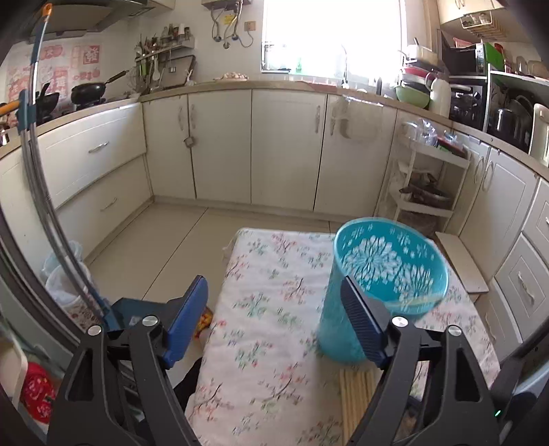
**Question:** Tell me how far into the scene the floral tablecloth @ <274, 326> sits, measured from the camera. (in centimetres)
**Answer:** I'd say 27.2 cm.

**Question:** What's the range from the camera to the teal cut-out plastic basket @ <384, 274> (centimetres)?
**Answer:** Around 24.1 cm.

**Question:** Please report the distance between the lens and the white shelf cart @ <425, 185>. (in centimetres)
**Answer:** I'd say 82.6 cm.

